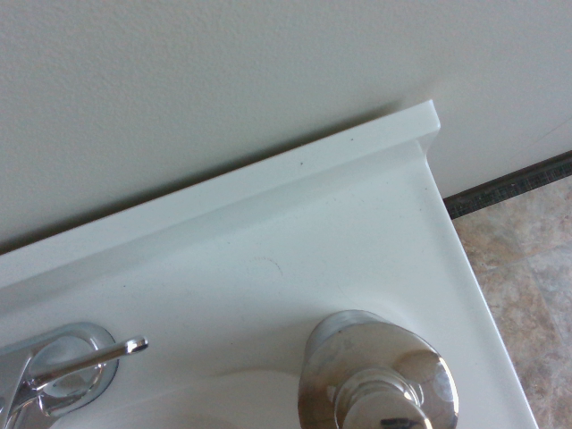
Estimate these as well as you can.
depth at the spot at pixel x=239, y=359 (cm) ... 35.5
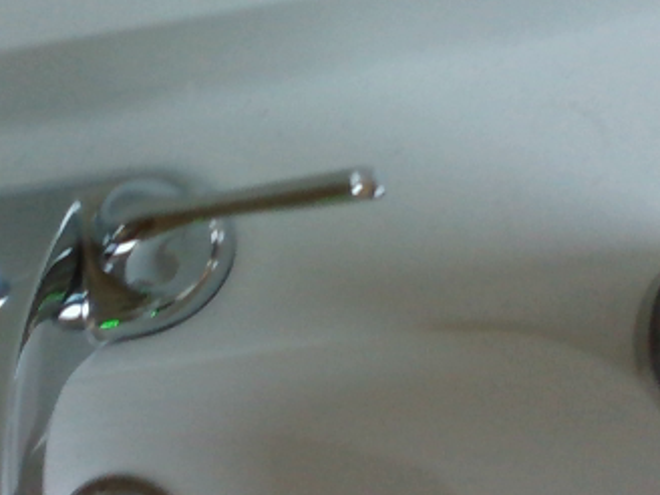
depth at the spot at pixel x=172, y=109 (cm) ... 37.9
